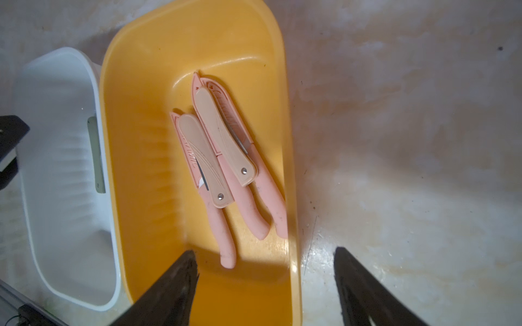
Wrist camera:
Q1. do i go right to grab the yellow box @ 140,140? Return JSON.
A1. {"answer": false}

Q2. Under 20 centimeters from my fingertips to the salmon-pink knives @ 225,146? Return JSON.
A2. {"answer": true}

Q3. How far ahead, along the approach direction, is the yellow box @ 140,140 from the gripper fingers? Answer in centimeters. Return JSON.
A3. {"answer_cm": 12.1}

